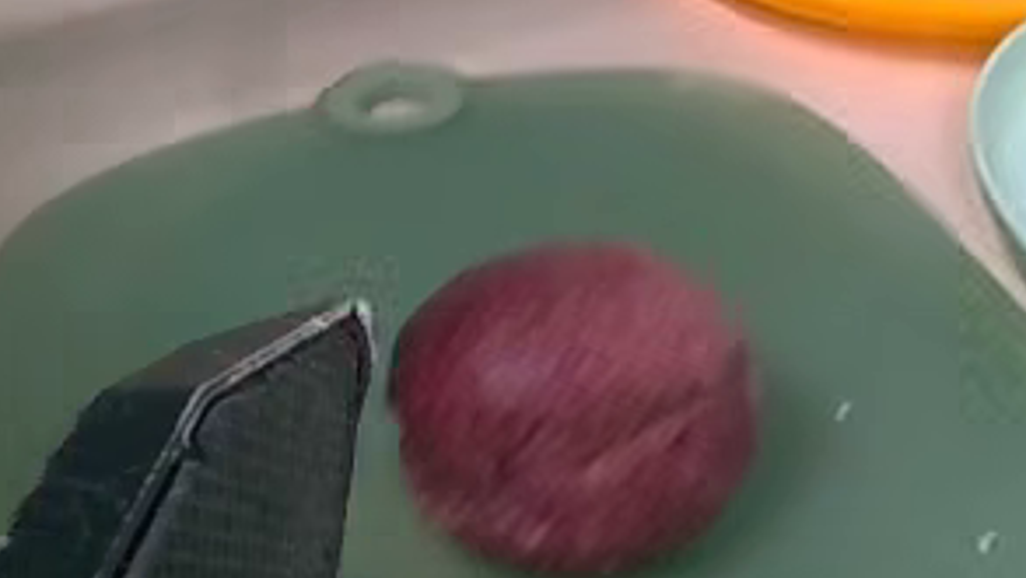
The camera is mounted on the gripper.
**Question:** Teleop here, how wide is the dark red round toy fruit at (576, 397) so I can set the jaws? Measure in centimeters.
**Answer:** Somewhere near 5.9 cm.

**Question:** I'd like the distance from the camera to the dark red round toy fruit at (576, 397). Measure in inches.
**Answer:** It's about 8.3 in away.

